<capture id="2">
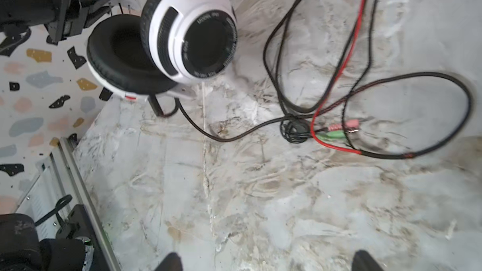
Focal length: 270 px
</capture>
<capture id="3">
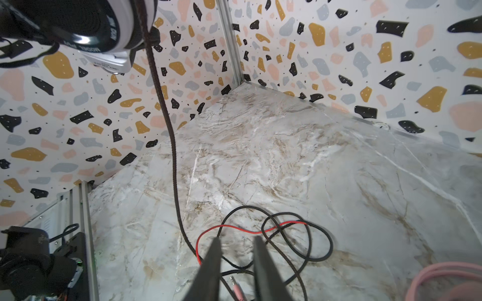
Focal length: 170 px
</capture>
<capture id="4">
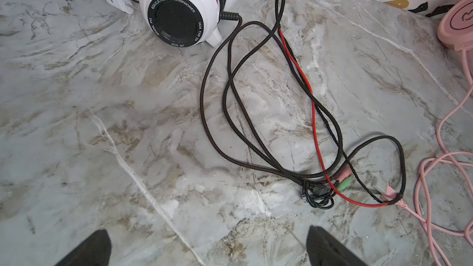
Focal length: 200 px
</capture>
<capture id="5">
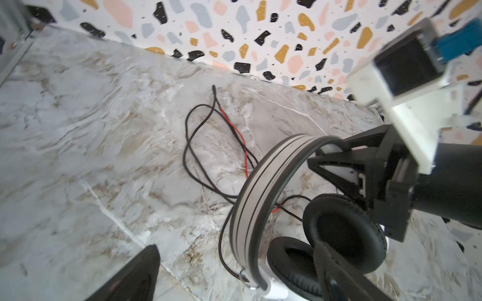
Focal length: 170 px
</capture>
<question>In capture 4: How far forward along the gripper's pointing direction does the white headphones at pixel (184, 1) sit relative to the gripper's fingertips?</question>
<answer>around 7 inches</answer>
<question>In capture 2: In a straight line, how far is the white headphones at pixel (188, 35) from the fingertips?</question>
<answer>around 8 inches</answer>
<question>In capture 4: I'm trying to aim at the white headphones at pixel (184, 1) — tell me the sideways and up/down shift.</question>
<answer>left by 1 inch and up by 4 inches</answer>
